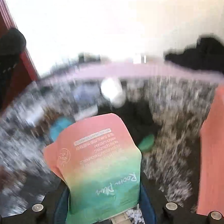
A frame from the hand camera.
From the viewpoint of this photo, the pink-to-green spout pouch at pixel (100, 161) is 9.5 centimeters away.
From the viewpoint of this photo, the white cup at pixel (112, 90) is 41.9 centimeters away.
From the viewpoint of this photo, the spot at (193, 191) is 21.8 centimeters away.
